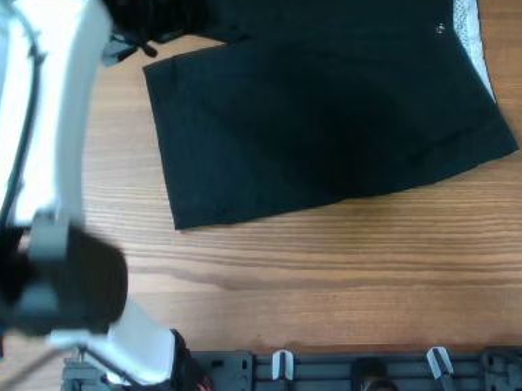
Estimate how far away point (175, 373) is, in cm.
68.7
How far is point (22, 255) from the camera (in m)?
0.474
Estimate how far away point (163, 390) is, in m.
0.685
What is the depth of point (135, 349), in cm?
59.6
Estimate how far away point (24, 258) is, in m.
0.472
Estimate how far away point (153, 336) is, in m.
0.646
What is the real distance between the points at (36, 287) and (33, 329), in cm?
5.3
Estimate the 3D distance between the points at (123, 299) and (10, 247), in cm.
9.4
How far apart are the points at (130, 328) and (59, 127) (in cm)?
22.5
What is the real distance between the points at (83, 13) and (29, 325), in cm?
24.4
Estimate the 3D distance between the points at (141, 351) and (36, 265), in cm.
18.5
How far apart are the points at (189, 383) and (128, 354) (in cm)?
14.8
